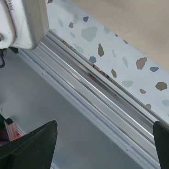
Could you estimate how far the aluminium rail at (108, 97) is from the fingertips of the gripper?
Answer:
About 16.4 cm from the aluminium rail at (108, 97).
